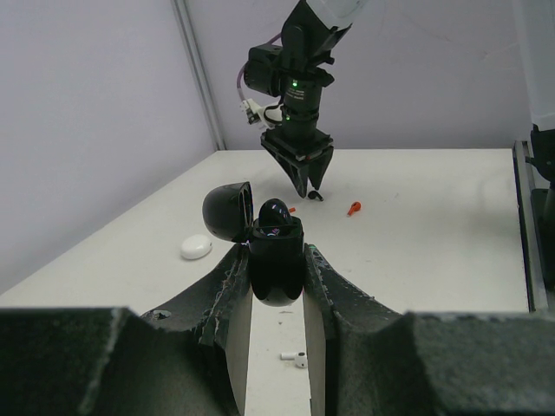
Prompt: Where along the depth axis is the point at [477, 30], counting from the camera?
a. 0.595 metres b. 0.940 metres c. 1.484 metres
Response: a.

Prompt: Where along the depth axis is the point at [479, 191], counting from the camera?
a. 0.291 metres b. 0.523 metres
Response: b.

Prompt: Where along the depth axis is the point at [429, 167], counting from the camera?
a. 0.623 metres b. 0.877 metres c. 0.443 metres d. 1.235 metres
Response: a.

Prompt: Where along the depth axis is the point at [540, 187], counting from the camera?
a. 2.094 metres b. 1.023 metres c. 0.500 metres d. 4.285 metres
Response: c.

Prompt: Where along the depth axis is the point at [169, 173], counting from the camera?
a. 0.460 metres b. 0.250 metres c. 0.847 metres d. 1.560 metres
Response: c.

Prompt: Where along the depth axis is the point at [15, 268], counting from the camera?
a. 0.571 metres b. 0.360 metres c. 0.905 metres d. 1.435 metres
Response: a.

